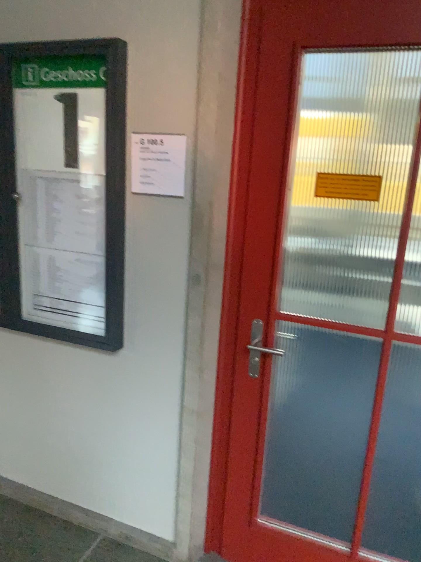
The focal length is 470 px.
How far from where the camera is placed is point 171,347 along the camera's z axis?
179 cm

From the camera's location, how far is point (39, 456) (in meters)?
2.17

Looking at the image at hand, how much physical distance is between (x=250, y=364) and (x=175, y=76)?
1.05 meters

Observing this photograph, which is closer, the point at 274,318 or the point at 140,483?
the point at 274,318

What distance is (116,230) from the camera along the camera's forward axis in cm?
171

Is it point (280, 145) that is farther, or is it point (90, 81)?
point (90, 81)

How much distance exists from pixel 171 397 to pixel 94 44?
1.32 meters

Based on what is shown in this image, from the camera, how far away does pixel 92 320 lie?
6.21 ft

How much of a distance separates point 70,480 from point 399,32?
2167 millimetres

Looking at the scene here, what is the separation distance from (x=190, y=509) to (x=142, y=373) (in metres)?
0.61

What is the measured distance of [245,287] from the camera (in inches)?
67.0

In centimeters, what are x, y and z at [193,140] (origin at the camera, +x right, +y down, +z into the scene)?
(-6, -46, 158)

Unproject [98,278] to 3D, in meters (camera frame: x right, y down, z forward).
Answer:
(-0.44, 0.02, 1.83)

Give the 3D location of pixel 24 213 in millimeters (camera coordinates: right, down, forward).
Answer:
(-760, -253, 1905)

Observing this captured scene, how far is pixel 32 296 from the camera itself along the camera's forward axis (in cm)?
198

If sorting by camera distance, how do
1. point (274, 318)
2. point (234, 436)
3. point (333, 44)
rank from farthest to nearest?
point (234, 436), point (274, 318), point (333, 44)

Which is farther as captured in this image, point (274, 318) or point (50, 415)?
point (50, 415)

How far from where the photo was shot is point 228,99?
1521 mm

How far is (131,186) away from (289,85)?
25.5 inches

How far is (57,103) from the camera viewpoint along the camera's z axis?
175 centimetres

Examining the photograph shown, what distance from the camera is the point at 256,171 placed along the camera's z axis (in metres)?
1.61

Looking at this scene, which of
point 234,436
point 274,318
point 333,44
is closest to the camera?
point 333,44

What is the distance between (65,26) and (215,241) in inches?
37.5
